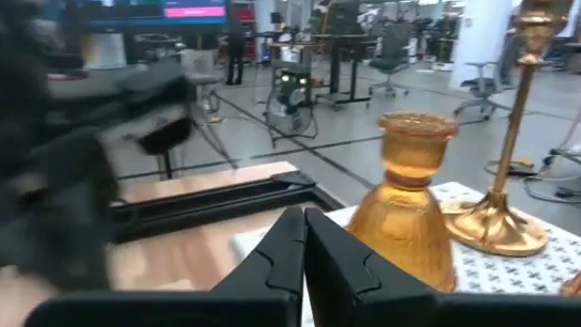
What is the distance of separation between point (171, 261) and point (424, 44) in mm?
4822

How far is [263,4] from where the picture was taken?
410.4cm

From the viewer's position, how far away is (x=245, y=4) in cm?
404.4

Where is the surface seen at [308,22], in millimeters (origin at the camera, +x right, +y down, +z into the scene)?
(209, -1699, 4239)

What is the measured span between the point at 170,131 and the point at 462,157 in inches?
122.87

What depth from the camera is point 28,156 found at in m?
0.133

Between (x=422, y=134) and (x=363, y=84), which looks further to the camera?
(x=363, y=84)

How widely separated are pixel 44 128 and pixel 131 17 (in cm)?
71.7

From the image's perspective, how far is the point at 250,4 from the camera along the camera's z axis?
13.315 feet

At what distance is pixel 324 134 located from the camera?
3471mm

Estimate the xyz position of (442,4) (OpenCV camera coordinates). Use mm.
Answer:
(1867, -1951, 4380)

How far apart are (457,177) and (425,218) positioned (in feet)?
8.689

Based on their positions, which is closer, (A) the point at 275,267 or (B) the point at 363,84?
(A) the point at 275,267

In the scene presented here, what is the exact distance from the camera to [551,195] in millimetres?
2362

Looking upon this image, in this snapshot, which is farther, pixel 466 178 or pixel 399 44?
pixel 399 44

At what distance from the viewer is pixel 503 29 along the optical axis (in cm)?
401.3

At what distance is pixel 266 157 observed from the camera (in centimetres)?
287.3

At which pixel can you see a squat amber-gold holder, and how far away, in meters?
[404, 216], 0.180 meters
